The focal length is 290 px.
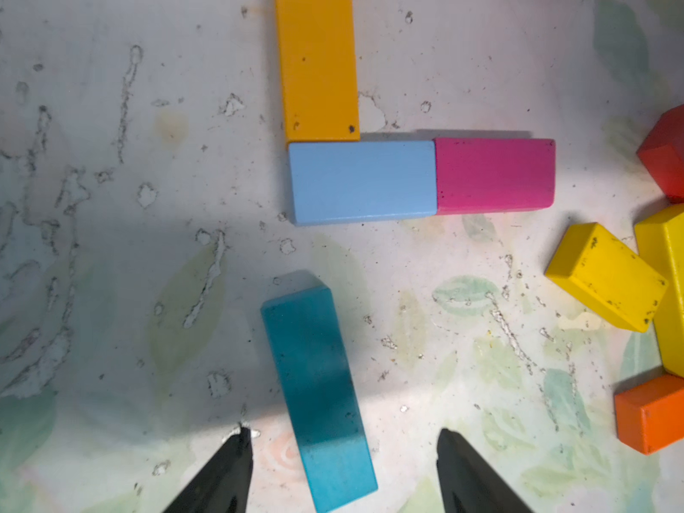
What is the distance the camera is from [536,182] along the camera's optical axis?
12.7 cm

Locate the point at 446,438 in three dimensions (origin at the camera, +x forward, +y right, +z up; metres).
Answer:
(0.085, 0.032, -0.052)

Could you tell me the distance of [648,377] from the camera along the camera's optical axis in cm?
16.8

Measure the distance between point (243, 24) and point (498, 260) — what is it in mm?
148

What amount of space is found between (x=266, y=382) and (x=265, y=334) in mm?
20

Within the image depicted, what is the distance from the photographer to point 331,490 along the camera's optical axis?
12.0 cm

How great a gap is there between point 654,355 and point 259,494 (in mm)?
234

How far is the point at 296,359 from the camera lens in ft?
0.374

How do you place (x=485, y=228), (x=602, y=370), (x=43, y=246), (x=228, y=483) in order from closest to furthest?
(x=228, y=483), (x=43, y=246), (x=485, y=228), (x=602, y=370)

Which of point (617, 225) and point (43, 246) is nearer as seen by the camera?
point (43, 246)

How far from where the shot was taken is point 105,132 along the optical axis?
0.109 meters

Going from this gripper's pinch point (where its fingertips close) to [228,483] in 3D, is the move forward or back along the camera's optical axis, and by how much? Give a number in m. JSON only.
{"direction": "back", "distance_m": 0.022}

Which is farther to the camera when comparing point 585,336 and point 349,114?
point 585,336

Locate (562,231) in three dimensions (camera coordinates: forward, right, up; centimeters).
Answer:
(15.0, 11.6, 1.2)

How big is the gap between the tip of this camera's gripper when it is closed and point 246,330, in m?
0.057

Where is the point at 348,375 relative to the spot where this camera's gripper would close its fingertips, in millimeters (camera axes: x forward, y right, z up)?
(24, 1, 8)

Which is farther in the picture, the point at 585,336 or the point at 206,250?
the point at 585,336

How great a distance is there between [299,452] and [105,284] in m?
0.099

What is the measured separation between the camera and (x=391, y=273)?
13.2 centimetres

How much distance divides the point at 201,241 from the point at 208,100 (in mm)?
52

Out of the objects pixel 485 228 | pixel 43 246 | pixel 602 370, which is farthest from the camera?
pixel 602 370

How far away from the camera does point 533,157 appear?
4.96 inches

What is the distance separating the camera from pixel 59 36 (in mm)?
105

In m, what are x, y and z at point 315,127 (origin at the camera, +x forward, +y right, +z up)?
(0.108, -0.010, 0.044)

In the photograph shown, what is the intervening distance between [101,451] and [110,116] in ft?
0.402

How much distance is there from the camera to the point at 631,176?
0.156 m

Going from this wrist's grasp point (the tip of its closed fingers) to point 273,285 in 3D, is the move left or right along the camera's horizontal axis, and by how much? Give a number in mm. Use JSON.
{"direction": "left", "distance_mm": 31}
